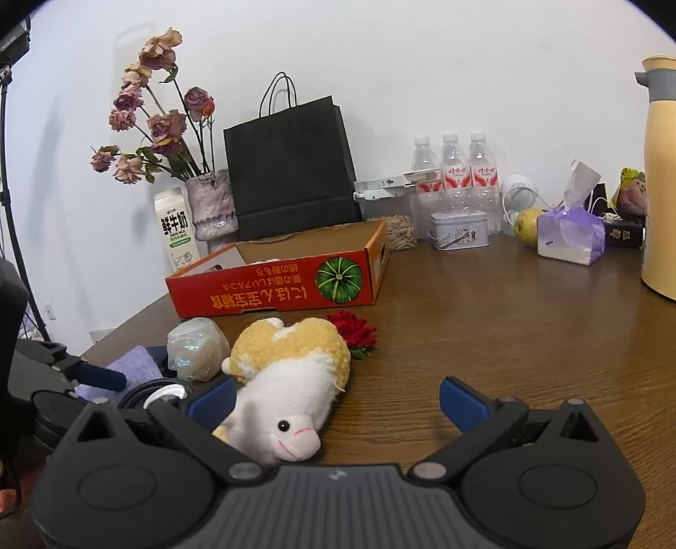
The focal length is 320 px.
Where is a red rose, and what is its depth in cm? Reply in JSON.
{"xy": [352, 332], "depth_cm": 28.2}
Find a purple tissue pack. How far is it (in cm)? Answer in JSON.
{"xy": [570, 236], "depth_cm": 38.0}
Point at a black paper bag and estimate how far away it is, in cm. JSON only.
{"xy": [292, 168], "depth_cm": 57.3}
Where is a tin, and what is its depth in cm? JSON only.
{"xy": [458, 230], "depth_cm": 53.9}
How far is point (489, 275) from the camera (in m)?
0.40
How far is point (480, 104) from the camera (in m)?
0.54
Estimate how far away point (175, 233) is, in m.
0.62
